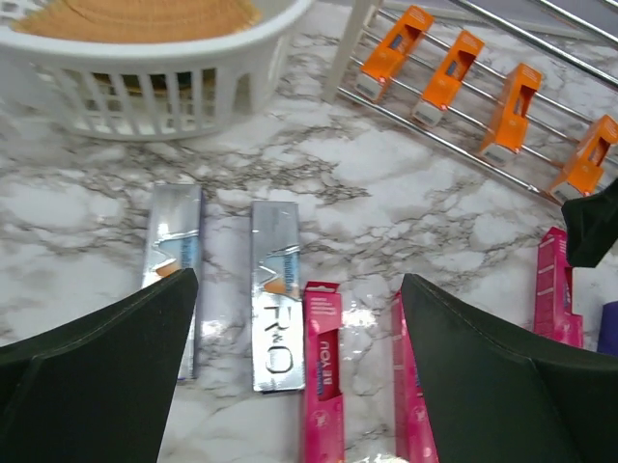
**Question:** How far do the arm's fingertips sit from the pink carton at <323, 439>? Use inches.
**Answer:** About 9.6 inches straight-line.

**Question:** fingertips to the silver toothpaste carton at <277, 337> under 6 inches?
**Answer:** No.

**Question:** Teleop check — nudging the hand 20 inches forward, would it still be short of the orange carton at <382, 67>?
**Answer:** No.

